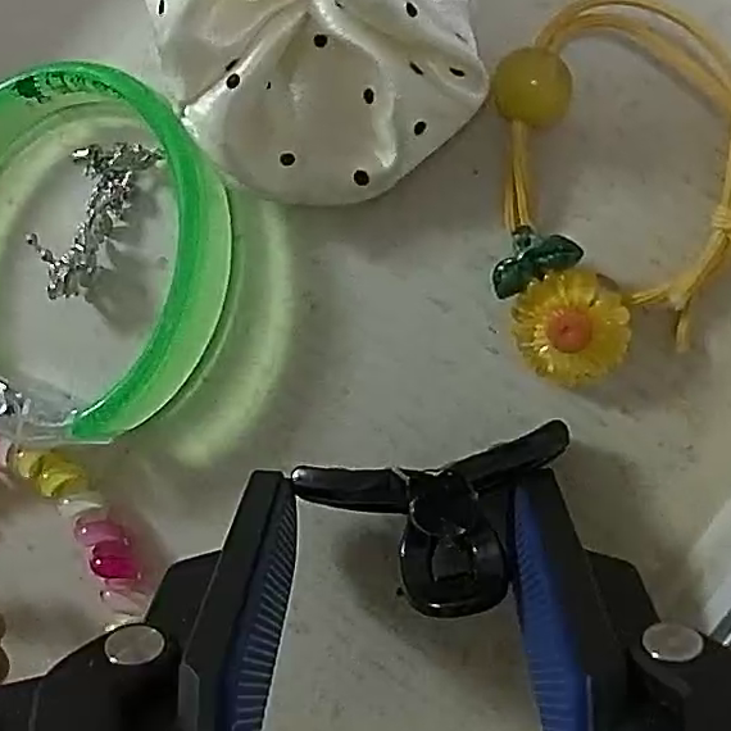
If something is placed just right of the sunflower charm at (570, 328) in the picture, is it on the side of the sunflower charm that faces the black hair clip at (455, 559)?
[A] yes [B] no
[B] no
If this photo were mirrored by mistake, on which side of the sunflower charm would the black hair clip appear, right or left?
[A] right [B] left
[A] right
